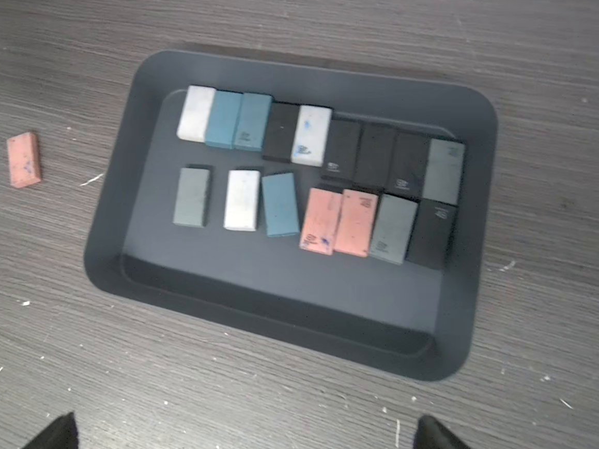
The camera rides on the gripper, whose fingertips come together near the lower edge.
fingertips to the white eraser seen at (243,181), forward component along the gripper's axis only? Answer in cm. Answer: 20.5 cm
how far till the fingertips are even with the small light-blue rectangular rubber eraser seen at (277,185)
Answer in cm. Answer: 19.8 cm
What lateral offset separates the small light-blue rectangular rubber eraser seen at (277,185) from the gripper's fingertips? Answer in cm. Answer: Right 1.7 cm
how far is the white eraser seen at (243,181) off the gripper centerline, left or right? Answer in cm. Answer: Left 1.0 cm
